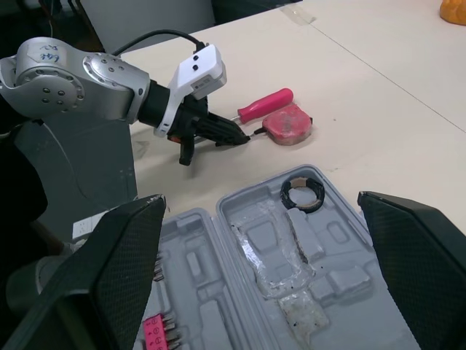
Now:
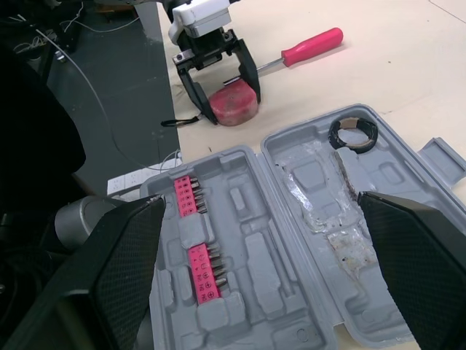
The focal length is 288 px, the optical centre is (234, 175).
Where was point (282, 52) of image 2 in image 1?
[238, 110]
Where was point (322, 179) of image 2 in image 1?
[275, 239]
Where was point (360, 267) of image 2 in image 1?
[310, 332]
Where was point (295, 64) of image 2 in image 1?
[250, 121]
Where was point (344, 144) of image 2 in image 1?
[294, 205]
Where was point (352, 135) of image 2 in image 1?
[301, 195]
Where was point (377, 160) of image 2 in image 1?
[325, 219]
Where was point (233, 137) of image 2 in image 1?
[192, 196]
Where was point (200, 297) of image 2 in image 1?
out of view
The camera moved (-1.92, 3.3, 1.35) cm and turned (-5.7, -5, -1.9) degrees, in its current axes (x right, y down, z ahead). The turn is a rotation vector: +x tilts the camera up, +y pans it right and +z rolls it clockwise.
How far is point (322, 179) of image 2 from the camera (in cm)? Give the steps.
In image 1: (275, 239)
Lens distortion: small
Corrected for the turn = (275, 239) rotated by (5.7, 5, 1.9) degrees = (298, 212)
Disparity in y = 212 - 179 = 33 px
Pixels from centre = 212 - 175 = 37 px
Depth = (focal length · move down - pixels from centre · move ahead) / disparity = (288 · 3.3 - 37 · 1.35) / 33 = (950.4 - 49.95) / 33 = 900.45 / 33 = 27.3 cm
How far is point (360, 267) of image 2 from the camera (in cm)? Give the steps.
In image 1: (310, 332)
Lens distortion: small
Corrected for the turn = (310, 332) rotated by (5.7, 5, 1.9) degrees = (328, 303)
Disparity in y = 303 - 267 = 36 px
Pixels from centre = 303 - 175 = 128 px
Depth = (focal length · move down - pixels from centre · move ahead) / disparity = (288 · 3.3 - 128 · 1.35) / 36 = (950.4 - 172.8) / 36 = 777.6 / 36 = 21.6 cm
